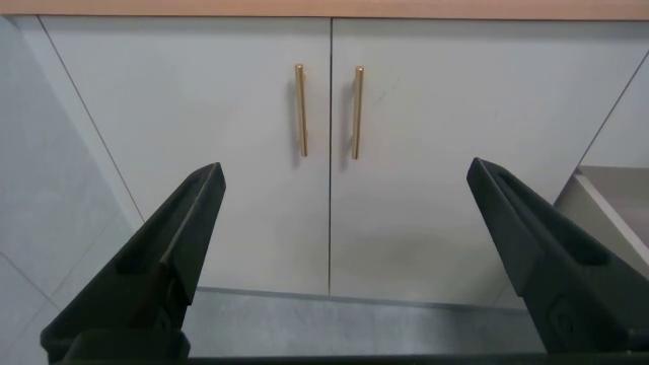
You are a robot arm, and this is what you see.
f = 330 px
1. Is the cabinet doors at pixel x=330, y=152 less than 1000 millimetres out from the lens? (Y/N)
Y
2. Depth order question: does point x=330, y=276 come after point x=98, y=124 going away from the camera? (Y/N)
Y
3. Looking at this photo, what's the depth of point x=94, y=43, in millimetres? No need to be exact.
453 millimetres
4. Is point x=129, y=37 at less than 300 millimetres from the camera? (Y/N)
N
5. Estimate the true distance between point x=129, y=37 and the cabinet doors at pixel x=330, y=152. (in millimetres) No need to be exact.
328 millimetres
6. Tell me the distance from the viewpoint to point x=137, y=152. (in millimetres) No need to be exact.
573 millimetres
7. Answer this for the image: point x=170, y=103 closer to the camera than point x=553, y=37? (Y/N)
N
